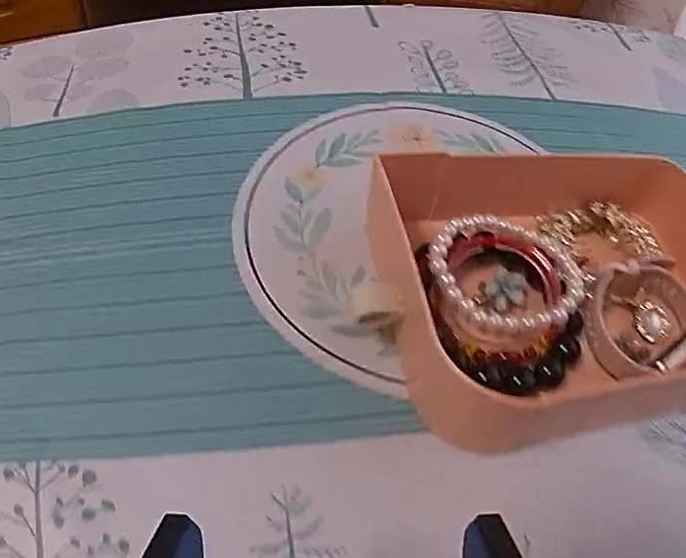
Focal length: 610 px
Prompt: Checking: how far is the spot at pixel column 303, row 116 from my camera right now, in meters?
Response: 0.365 m or so.

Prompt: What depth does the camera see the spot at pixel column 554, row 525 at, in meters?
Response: It's roughly 0.222 m from the lens.

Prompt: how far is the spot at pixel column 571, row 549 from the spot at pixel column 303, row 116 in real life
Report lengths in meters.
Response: approx 0.281 m

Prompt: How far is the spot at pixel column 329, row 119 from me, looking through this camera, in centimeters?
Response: Somewhere near 36.4 cm.

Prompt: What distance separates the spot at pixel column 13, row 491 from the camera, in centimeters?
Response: The spot at pixel column 13, row 491 sits about 21.6 cm away.

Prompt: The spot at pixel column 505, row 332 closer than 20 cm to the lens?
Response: no

